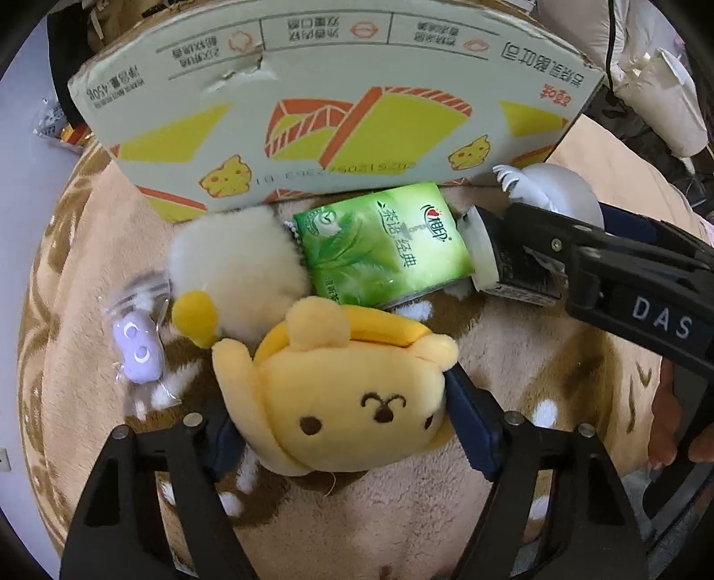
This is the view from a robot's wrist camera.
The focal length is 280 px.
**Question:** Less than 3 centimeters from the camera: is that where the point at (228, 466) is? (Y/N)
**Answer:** N

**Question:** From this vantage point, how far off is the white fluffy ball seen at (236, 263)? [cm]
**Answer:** 8.9 centimeters

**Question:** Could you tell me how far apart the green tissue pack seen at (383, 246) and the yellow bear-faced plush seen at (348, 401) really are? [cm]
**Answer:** 6.7 centimeters

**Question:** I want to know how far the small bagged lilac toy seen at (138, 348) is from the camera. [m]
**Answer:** 0.109 meters

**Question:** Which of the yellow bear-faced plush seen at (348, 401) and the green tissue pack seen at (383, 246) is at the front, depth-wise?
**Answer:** The yellow bear-faced plush

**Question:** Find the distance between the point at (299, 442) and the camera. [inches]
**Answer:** 2.9 inches

